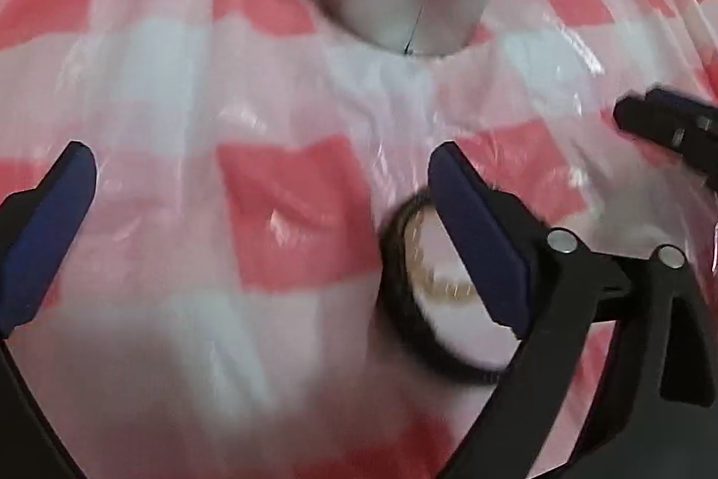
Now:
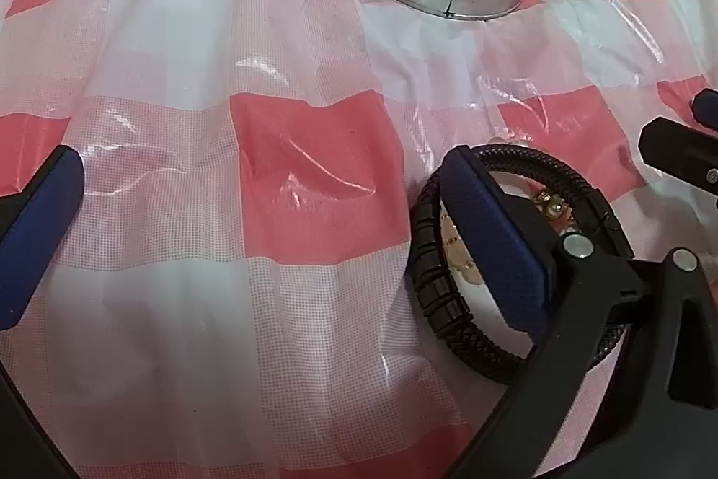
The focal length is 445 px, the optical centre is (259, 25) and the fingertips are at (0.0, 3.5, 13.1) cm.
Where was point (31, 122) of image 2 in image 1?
[21, 167]
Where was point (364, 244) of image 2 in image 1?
[341, 274]
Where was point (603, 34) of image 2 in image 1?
[550, 64]
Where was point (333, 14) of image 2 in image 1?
[302, 59]
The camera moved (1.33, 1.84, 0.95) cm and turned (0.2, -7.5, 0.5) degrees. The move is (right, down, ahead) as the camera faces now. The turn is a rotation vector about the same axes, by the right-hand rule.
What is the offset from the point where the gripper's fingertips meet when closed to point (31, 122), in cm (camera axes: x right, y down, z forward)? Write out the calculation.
Match in image 1: (21, 167)
Lens distortion: too large to triangulate
Depth: about 13.8 cm
Right of the camera: about -7.9 cm
Down from the camera: about 3.4 cm
From the fingertips = (right, down, depth) - fingertips = (-7.9, 3.4, 13.8) - (0.0, 3.5, 13.1) = (-7.9, -0.1, 0.7) cm
Between the fingers? no
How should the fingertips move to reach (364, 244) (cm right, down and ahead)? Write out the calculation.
Match in image 1: (341, 274)
Lens distortion: noticeable, but triangulation still works here
With the camera's turn undone = (341, 274) rotated by (-0.2, 7.5, -0.5) degrees = (406, 284)
Disparity in x = 406 - 364 = 42 px
Pixels from centre = 406 - 259 = 147 px
Depth = (focal length * move right - pixels from centre * move ahead) / disparity = (445 * 1.33 - 147 * 0.95) / 42 = (591.85 - 139.65) / 42 = 452.2 / 42 = 10.8 cm
Right of the camera: about 2.9 cm
Down from the camera: about 5.9 cm
From the fingertips = (right, down, depth) - fingertips = (2.9, 5.9, 10.8) - (0.0, 3.5, 13.1) = (2.9, 2.4, -2.3) cm
Between the fingers? maybe
